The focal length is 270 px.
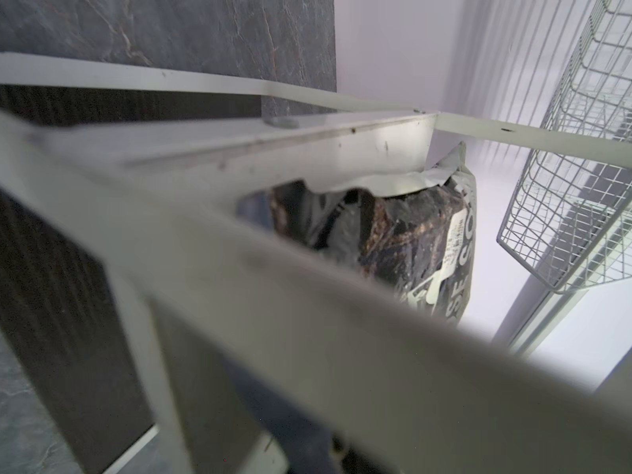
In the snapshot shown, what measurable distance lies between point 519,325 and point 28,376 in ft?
1.944

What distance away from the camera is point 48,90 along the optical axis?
0.484 ft

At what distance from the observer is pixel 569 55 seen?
0.230 metres

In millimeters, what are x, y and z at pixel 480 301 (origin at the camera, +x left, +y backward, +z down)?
(-297, -455, 107)

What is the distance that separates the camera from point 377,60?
0.315 metres

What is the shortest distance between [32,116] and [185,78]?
0.293 ft

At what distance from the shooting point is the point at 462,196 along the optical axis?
0.142m

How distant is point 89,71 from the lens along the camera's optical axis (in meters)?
0.159

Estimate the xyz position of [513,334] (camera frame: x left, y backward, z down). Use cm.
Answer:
(-35.7, -45.2, 16.4)

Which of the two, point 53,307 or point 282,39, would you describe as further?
point 282,39

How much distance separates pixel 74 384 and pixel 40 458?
0.053m

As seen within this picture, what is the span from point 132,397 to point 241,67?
282 mm

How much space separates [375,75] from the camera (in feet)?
1.071

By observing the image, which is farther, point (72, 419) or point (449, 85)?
point (449, 85)

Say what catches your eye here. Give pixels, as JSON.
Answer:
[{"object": "black soil bag", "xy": [409, 229]}, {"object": "blurred shelf rail", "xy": [327, 328]}]

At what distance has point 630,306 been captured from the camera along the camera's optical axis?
29.8 cm

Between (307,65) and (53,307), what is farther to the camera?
(307,65)

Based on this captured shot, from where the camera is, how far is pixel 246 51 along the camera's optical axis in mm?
236
